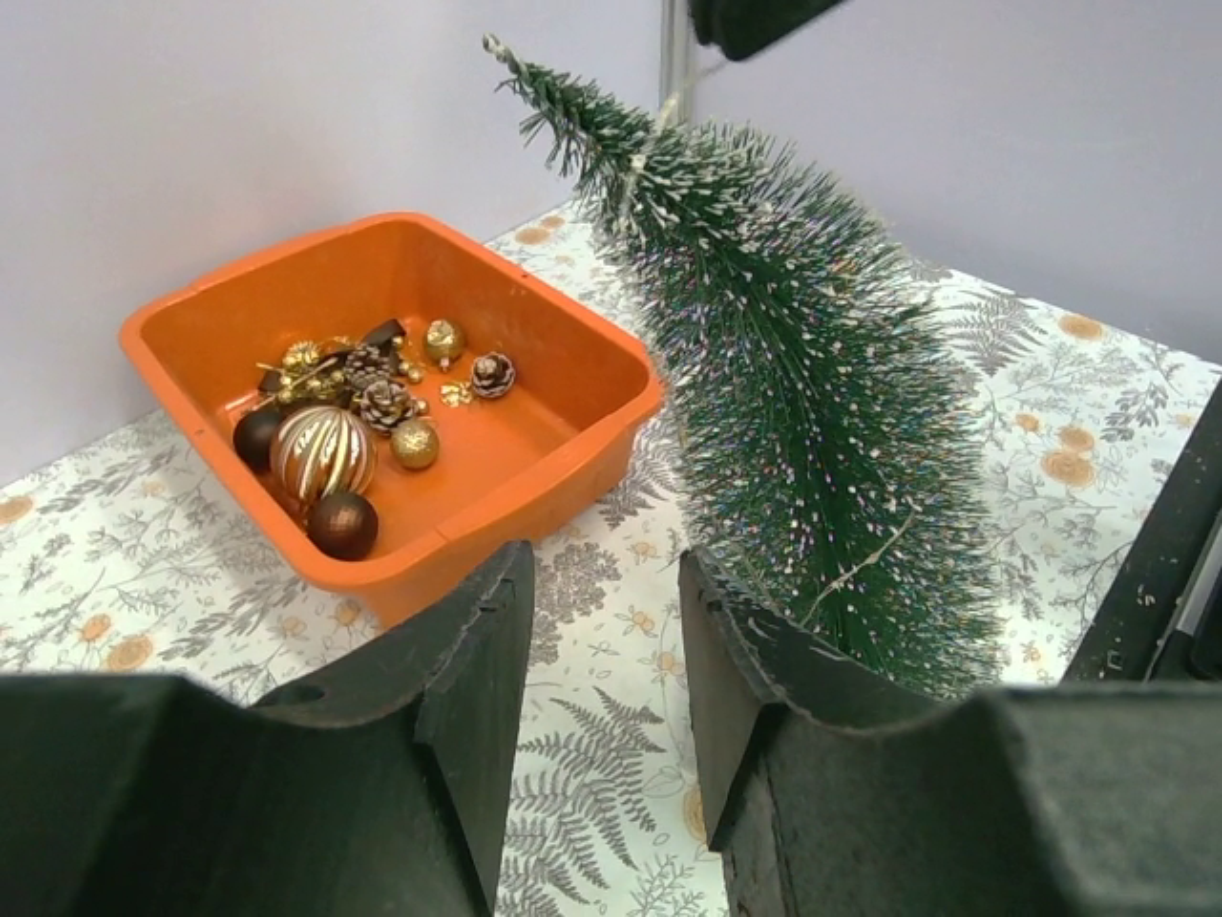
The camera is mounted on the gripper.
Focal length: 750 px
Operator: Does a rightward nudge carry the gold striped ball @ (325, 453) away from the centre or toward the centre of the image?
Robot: toward the centre
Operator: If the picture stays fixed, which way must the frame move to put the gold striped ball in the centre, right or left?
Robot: left
